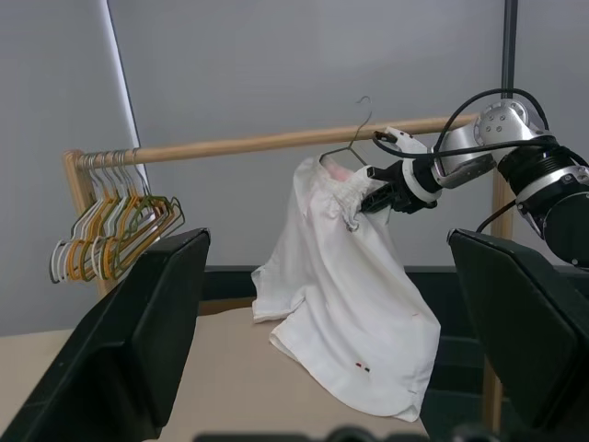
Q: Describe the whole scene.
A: A robot arm with a black hand holds a white garment by a hanger near a wooden clothes rack. A bunch of hangers in several colours hangs at the left end of the rack, above a beige surface. Two dark gripper jaws show in the foreground, and the background is a plain grey wall or screen.
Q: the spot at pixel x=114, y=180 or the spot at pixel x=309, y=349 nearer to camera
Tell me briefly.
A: The spot at pixel x=309, y=349 is closer.
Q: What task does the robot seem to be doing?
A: Hanging up a white garment
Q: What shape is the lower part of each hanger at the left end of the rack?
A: Roughly triangular
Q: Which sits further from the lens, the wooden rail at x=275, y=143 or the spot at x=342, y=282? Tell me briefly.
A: The wooden rail, by depth.
